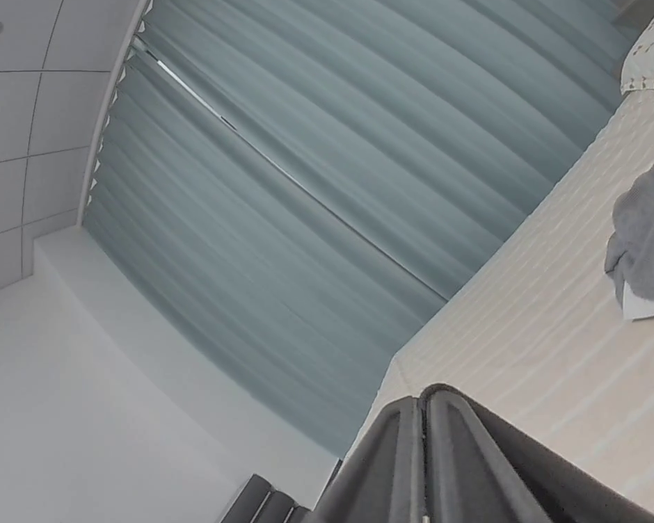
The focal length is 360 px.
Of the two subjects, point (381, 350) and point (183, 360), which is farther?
point (183, 360)

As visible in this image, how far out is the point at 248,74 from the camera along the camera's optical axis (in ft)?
5.86

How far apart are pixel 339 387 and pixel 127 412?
1.57 m

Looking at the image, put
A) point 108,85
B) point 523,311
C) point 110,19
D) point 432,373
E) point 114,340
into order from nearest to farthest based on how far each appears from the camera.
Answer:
point 523,311
point 432,373
point 110,19
point 108,85
point 114,340

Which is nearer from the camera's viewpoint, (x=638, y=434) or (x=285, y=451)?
(x=638, y=434)

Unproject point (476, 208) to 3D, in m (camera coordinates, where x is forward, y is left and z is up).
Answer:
(1.538, -0.682, 0.234)

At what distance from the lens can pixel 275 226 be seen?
2.05m

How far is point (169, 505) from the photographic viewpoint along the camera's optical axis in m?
2.18

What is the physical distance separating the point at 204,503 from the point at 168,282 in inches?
61.31

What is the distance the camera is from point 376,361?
83.12 inches

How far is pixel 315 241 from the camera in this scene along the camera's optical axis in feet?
6.47

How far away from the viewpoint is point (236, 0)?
1.67m

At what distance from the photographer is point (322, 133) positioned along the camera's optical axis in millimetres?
1729

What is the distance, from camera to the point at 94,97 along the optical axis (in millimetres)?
2193

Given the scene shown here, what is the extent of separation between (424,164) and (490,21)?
0.72 m

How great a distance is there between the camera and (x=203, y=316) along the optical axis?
261.2 cm

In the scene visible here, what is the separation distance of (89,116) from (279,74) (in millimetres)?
1556

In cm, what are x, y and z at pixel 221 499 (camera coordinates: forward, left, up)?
(234.4, 79.6, -165.4)

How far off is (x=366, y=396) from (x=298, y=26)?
7.050ft

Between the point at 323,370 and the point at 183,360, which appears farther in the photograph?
the point at 183,360

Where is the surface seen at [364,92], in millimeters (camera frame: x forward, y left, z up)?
(1566, -151, 783)

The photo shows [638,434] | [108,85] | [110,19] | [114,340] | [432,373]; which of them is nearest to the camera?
[638,434]

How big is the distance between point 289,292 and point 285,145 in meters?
0.85
